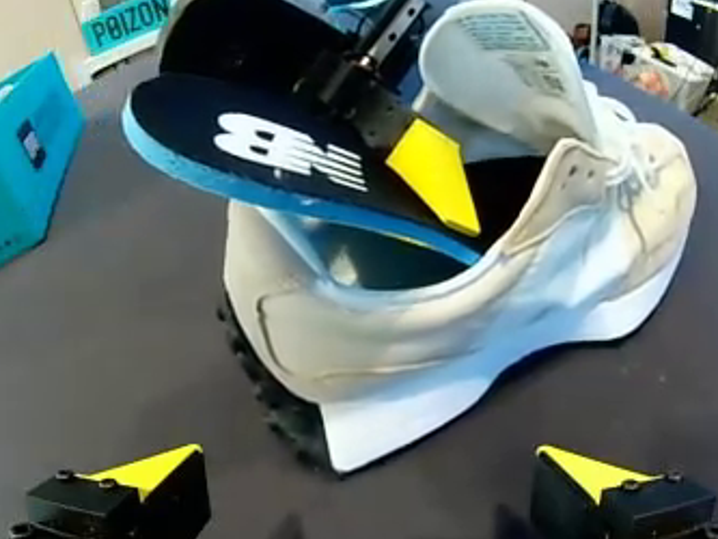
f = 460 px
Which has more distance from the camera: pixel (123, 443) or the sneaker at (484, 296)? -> The more distant is pixel (123, 443).
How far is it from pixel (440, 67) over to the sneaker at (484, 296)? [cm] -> I get 9.3 cm.
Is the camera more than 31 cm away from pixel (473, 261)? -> No
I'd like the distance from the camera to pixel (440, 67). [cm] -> Maybe 17.0 cm.
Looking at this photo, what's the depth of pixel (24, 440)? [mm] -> 220 mm.
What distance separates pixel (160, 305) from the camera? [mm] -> Roughly 287 mm from the viewpoint.
